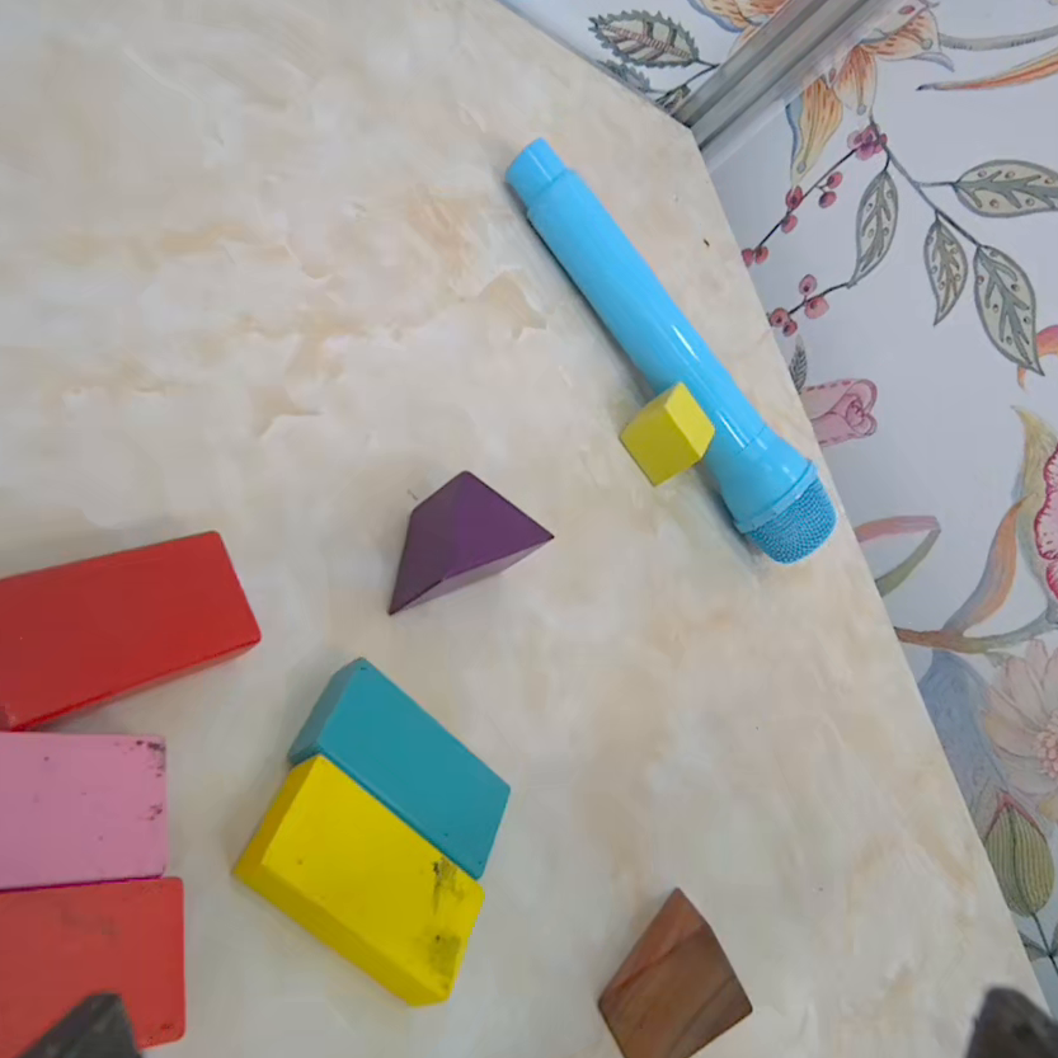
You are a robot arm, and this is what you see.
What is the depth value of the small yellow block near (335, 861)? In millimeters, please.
207 millimeters
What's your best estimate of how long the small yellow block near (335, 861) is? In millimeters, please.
62 millimeters
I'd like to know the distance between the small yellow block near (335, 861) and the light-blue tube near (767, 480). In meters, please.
0.288 meters
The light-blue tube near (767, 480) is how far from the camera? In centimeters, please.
42.4 centimeters
